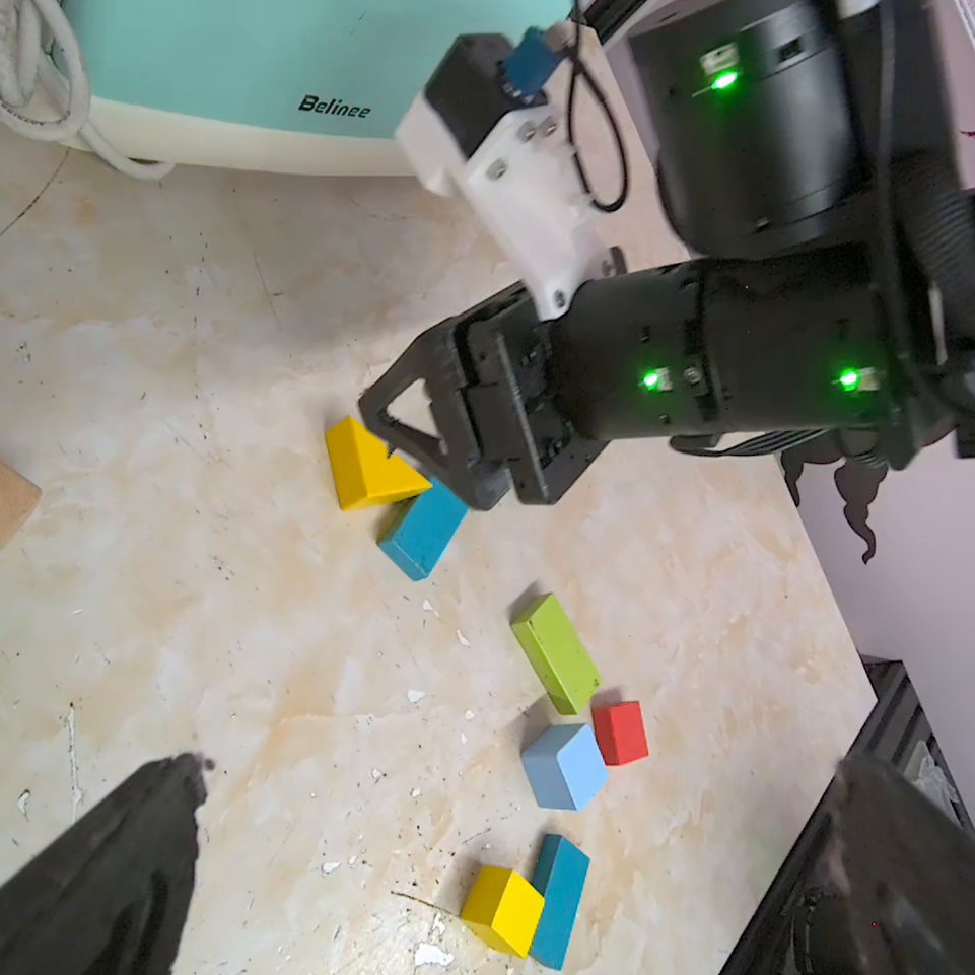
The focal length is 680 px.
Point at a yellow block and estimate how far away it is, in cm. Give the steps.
Location: (507, 906)
Edges: (468, 897), (537, 922)
Apparent size = √((537 - 468)² + (922 - 897)²) = 73 px
Physical size ≈ 3.5 cm
Distance from the camera = focal length · physical size / apparent size = 680 · 3.5 / 73 = 32.6 cm
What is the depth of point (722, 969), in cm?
42.9
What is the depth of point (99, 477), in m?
0.29
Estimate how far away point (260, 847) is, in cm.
28.3
